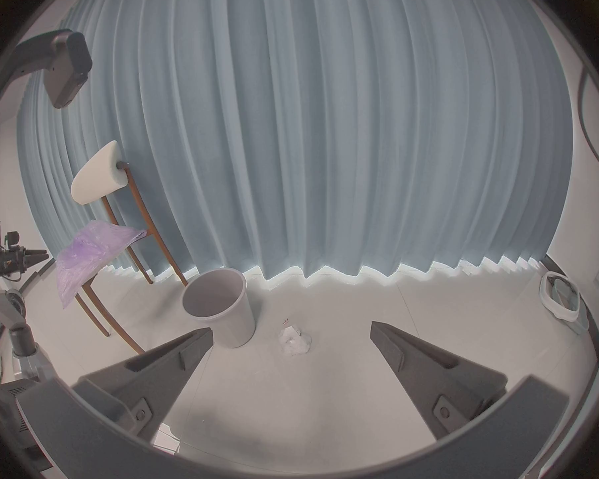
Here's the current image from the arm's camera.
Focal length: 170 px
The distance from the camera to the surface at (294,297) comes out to 731 mm.
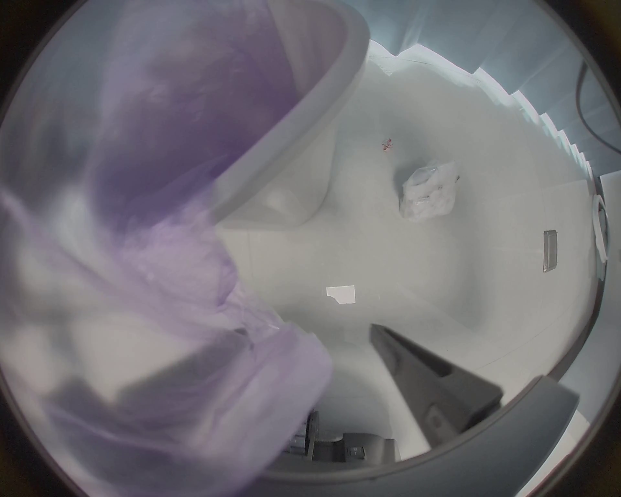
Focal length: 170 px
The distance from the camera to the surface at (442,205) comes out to 221 mm.
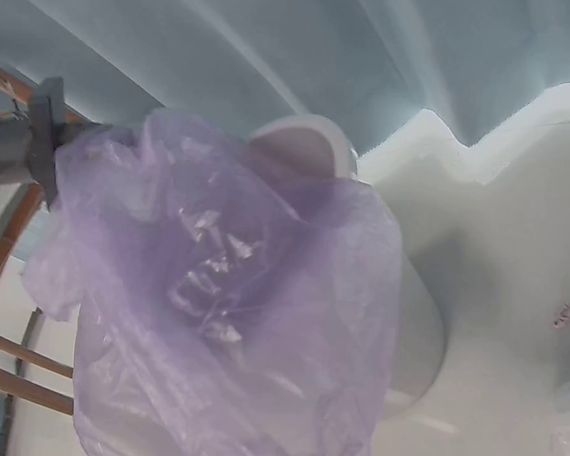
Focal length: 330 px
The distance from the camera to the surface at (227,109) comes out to 557 mm.
